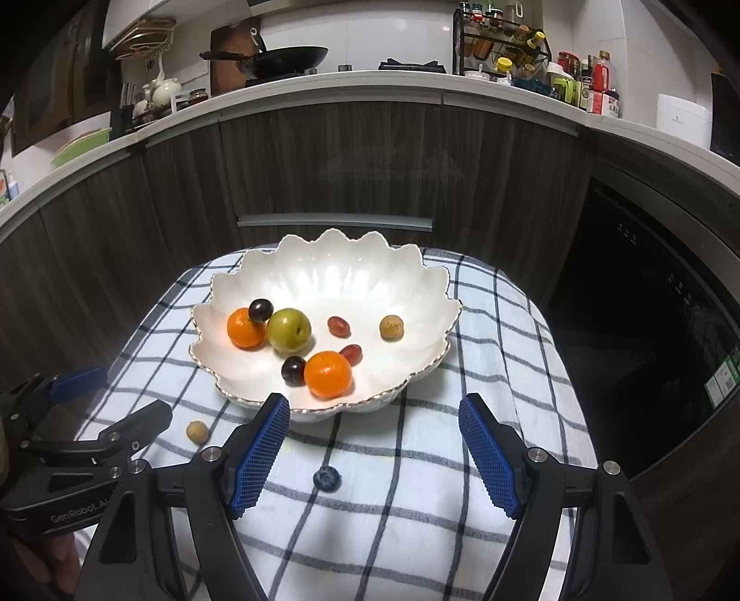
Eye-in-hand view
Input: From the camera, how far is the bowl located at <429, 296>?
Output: 32.1 centimeters
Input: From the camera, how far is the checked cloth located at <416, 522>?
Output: 17.8 centimeters
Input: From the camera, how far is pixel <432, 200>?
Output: 67.8 centimeters
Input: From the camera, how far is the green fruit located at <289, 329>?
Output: 27.9 centimeters
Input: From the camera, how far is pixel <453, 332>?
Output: 33.3 centimeters
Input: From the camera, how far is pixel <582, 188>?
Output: 53.5 centimeters
